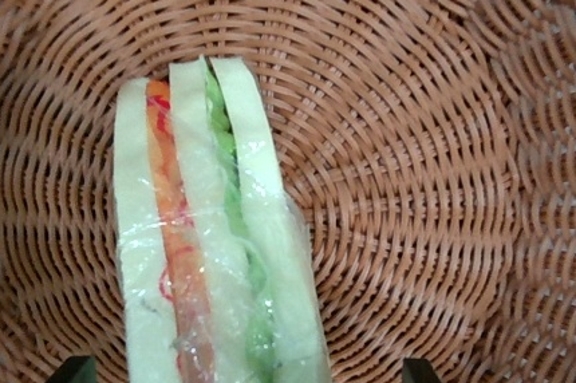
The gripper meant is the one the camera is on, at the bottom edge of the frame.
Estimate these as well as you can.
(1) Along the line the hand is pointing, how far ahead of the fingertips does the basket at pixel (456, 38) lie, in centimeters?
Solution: 4.7 cm
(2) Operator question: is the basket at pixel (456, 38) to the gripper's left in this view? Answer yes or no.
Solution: No
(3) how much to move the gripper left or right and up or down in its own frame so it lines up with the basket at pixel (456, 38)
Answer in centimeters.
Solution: Right by 7.4 cm and up by 10.6 cm
